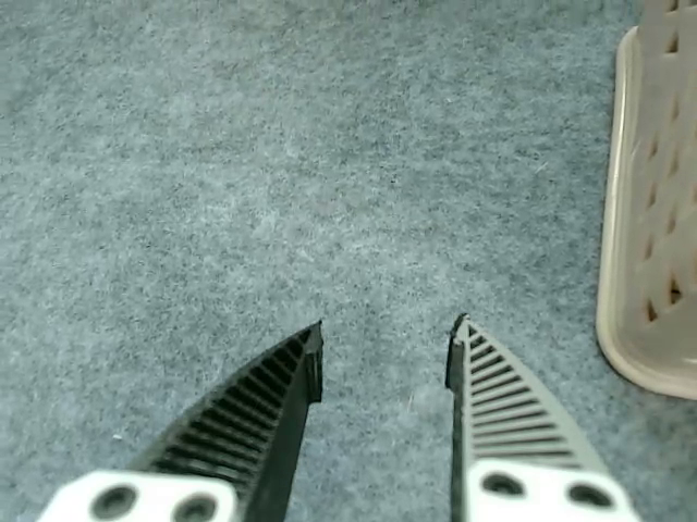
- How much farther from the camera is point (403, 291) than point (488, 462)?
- 3.5 inches
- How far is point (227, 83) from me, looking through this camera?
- 8.9 inches
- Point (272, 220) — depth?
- 7.6 inches
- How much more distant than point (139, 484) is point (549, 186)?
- 4.0 inches
